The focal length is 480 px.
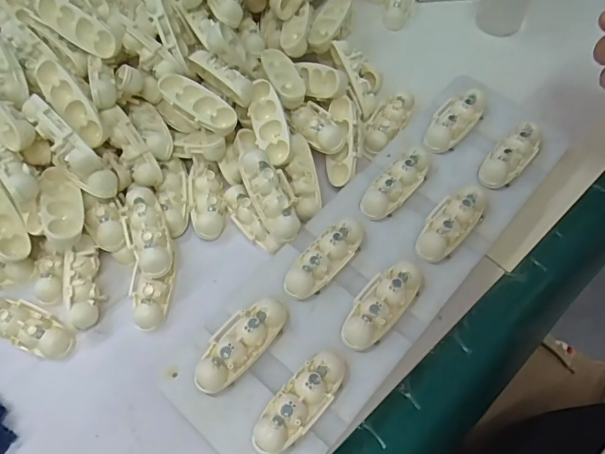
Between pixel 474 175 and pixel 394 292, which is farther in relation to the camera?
pixel 474 175

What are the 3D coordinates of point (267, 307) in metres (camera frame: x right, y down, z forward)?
(-0.020, 0.046, 0.280)

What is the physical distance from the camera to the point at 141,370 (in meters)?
0.292

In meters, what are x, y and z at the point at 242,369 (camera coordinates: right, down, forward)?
(-0.034, 0.080, 0.274)

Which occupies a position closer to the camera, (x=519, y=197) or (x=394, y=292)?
(x=394, y=292)

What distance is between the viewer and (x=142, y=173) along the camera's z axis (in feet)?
1.083

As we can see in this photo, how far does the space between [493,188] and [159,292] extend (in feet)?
0.759

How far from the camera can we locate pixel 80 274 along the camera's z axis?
30.4 centimetres

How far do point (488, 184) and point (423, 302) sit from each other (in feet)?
0.321

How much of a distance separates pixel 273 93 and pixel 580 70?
0.289 meters

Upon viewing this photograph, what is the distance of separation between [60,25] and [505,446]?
0.459 meters

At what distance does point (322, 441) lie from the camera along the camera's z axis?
0.257 meters

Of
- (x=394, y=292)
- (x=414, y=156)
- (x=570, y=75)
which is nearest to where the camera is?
(x=394, y=292)

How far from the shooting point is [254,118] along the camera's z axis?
334 mm

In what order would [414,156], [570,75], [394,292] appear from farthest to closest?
[570,75] > [414,156] > [394,292]

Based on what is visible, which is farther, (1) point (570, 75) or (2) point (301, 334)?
(1) point (570, 75)

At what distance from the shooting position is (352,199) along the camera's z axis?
1.072 feet

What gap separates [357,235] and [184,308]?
120mm

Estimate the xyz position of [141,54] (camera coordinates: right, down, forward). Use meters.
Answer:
(-0.114, -0.122, 0.344)

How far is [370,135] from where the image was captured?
14.39 inches

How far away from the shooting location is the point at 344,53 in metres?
0.368

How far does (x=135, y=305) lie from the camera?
1.010 ft

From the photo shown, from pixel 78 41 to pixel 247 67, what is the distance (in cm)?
11.6
